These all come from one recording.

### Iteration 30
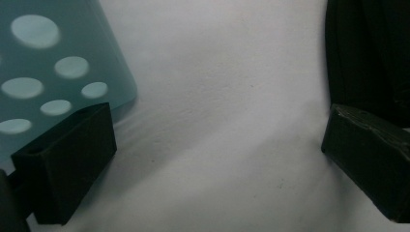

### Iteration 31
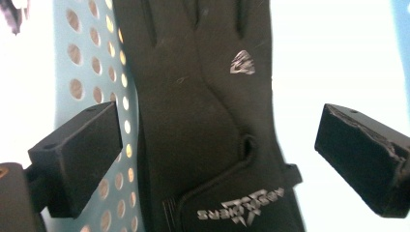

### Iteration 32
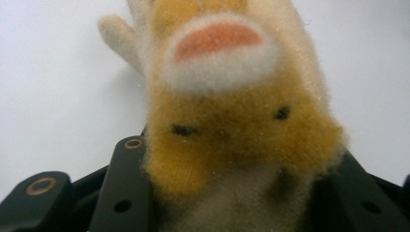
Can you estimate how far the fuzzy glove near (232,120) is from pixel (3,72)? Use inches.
7.5 inches
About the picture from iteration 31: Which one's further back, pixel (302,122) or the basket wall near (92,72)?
Pixel (302,122)
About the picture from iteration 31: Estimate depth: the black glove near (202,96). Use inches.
4.6 inches
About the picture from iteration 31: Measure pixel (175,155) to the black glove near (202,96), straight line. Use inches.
1.4 inches
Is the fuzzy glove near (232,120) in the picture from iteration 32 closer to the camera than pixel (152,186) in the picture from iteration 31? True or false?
True
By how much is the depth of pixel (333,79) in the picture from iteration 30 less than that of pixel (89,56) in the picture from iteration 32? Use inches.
2.3 inches
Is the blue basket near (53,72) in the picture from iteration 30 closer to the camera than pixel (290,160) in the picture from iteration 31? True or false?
True
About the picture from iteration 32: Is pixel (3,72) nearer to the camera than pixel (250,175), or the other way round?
Pixel (250,175)
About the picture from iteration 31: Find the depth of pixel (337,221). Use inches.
5.6 inches
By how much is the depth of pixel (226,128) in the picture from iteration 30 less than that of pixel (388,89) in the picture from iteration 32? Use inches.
2.6 inches
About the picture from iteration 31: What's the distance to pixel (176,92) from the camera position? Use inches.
4.7 inches
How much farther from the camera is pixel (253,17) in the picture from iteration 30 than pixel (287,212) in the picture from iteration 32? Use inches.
2.5 inches
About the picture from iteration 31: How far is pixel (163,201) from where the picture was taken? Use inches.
4.6 inches
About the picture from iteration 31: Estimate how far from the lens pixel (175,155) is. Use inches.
4.5 inches
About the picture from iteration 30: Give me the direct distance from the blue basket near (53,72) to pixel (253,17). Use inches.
4.3 inches
